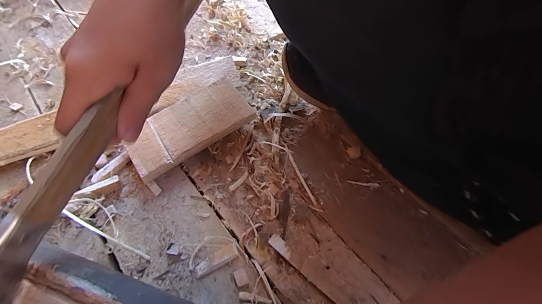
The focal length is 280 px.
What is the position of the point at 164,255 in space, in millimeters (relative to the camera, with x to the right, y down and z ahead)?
(-93, 90, 242)

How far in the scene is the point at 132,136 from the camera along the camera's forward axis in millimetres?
208

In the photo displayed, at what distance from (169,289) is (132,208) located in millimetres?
85

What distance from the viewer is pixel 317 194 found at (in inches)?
10.69

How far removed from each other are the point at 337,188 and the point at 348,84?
0.101m

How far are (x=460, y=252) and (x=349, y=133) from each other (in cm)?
15.1

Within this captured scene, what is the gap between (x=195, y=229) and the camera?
0.832 ft

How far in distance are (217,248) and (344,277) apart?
0.111m

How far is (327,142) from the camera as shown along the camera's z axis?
0.308 m

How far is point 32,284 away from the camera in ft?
0.551

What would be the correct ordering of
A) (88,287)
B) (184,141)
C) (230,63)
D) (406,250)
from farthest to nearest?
(230,63), (184,141), (406,250), (88,287)

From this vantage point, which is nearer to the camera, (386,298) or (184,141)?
(386,298)

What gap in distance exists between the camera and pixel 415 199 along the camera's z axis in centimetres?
27.3

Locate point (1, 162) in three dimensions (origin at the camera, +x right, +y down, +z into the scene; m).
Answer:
(-0.266, 0.011, 0.276)

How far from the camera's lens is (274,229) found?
0.835 feet

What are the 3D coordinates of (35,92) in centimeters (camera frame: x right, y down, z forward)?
(-29.4, -7.5, 34.9)

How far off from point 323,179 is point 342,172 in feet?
0.071

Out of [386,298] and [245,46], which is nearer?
[386,298]

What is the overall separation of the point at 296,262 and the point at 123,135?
0.168 m

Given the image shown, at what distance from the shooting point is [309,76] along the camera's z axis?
0.297m

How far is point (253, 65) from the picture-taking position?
1.215 feet

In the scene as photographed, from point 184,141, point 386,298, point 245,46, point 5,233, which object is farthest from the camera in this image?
point 245,46
